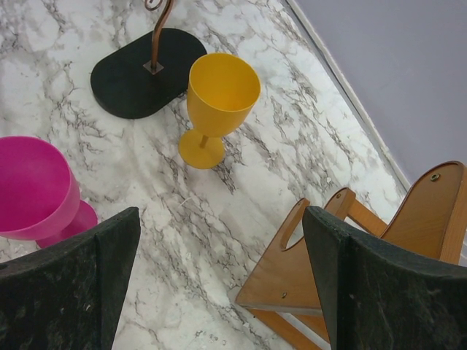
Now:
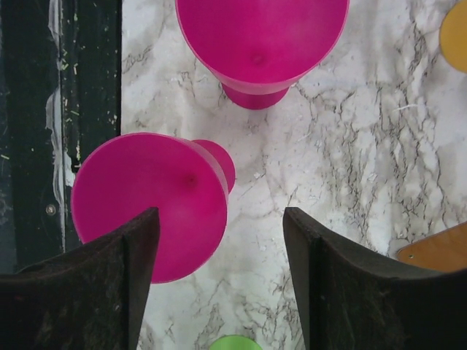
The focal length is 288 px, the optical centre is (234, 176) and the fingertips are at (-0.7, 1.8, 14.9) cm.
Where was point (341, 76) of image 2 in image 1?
[132, 201]
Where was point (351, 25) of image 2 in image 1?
[123, 170]
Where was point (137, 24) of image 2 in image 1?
out of view
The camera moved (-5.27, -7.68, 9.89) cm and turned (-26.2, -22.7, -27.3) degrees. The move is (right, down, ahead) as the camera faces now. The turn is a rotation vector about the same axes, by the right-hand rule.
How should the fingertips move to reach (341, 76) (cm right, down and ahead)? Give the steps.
In image 1: (132, 201)
Lens distortion: small
Without the rotation = (132, 201) rotated by (26.2, 22.7, 27.3) degrees = (277, 45)
Shift in x = 277 - 341 = -64 px
Pixels from centre = 277 - 234 = 43 px
Depth = (focal length × move right - pixels from centre × move ahead) / shift = (288 × (-5.27) - 43 × 9.89) / (-64) = (-1517.76 - 425.27) / (-64) = -1943.03 / (-64) = 30.4 cm
Right of the camera = (x - centre x) × depth / focal length = (341 - 234) × 30.4 / 288 = 11.3 cm
Down from the camera = (y - centre y) × depth / focal length = (76 - 176) × 30.4 / 288 = -10.6 cm
From the fingertips = (right, down, depth) - fingertips = (11.3, -10.6, 30.4) - (-0.7, 1.8, 14.9) = (12.0, -12.4, 15.5) cm
Is that point where the fingertips would close? no
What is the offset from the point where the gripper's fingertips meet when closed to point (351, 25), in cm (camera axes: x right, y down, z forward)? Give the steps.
In image 1: (123, 170)
Lens distortion: small
Without the rotation = (123, 170) rotated by (26.2, 22.7, 27.3) degrees = (283, 6)
Shift in x = 283 - 351 = -68 px
Pixels from centre = 283 - 234 = 49 px
Depth = (focal length × move right - pixels from centre × move ahead) / shift = (288 × (-5.27) - 49 × 9.89) / (-68) = (-1517.76 - 484.61) / (-68) = -2002.37 / (-68) = 29.4 cm
Right of the camera ≈ 12.0 cm
Down from the camera ≈ -15.6 cm
From the fingertips = (right, down, depth) - fingertips = (12.0, -15.6, 29.4) - (-0.7, 1.8, 14.9) = (12.7, -17.4, 14.5) cm
Is that point where the fingertips would close? no
